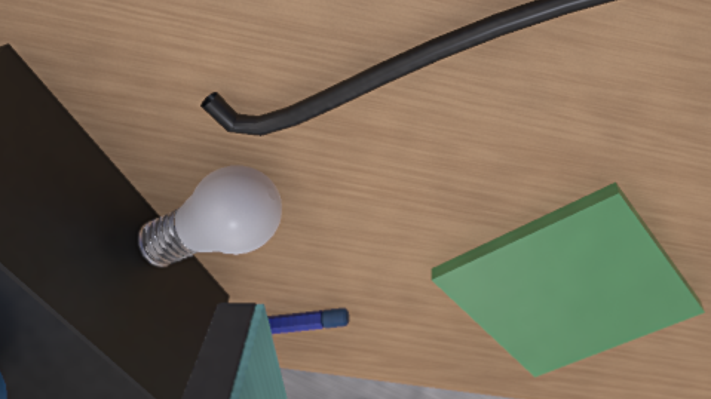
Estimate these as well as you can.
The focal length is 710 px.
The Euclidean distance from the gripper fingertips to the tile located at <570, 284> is 17.3 centimeters.
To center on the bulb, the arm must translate left.
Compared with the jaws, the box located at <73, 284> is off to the left.
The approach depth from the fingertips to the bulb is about 9.8 centimeters.
